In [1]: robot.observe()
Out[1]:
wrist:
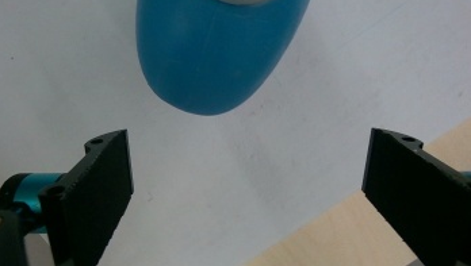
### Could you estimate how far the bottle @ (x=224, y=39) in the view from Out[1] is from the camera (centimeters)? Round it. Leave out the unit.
8

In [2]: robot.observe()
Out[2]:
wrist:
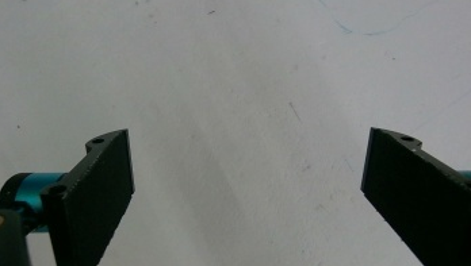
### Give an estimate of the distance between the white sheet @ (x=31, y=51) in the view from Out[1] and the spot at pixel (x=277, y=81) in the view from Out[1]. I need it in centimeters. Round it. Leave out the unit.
20

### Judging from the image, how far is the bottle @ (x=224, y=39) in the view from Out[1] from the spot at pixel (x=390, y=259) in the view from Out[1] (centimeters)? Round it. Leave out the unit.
33

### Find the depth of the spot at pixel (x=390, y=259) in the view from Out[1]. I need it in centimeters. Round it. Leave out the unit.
32

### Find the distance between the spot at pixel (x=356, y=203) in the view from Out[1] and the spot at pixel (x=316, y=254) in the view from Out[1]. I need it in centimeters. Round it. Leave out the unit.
7

